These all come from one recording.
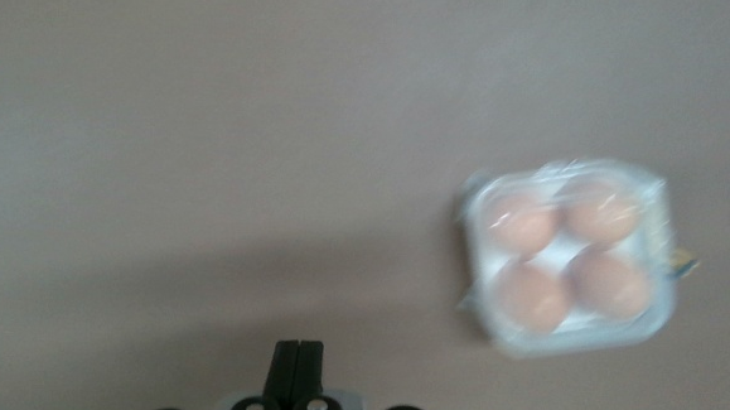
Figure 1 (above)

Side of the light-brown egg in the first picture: right.
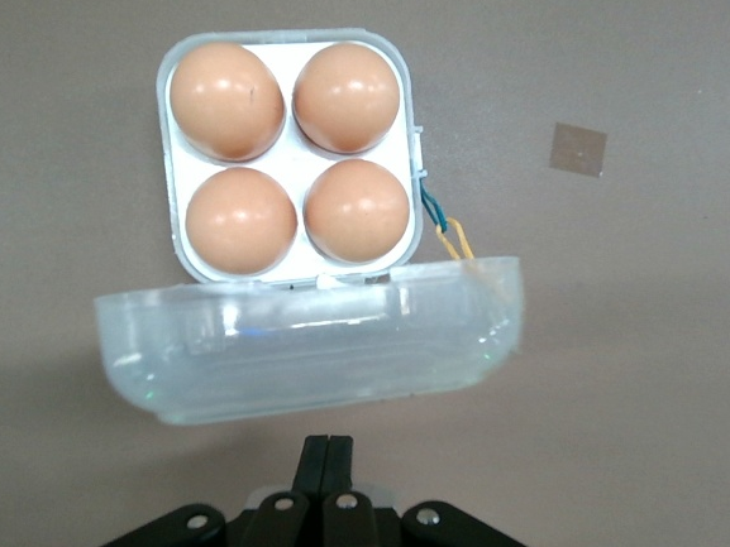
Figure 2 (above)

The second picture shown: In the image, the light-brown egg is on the left.
